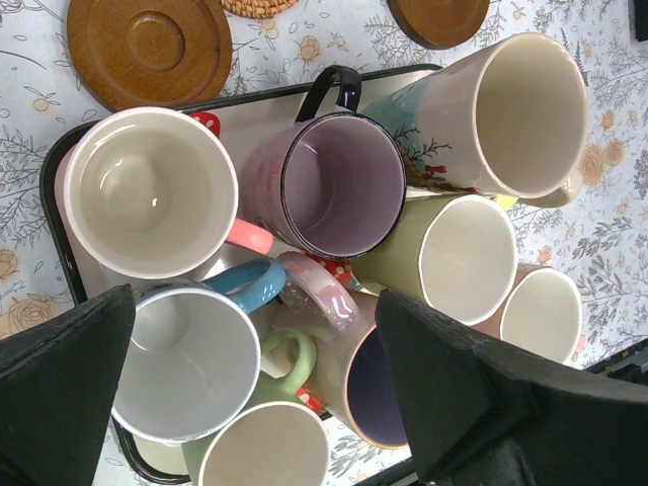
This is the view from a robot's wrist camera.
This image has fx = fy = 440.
Query: Find the left/right offset of the purple cup at (322,177) relative to the tips of the gripper. Answer in centimetres. Reply in plain English.
Result: The side-to-side move that centers the gripper on the purple cup at (322,177) is 4.9 cm right.
Query: How much space is there between your fingertips and the tray at (241,126), in centimetres? Reply in plain English.
Result: The separation between the fingertips and the tray at (241,126) measures 20.6 cm.
Query: Gripper needs to go left or right to reach the round mid-brown coaster at (149,46)? Reply in plain English.
Result: To center on the round mid-brown coaster at (149,46), the arm must translate left.
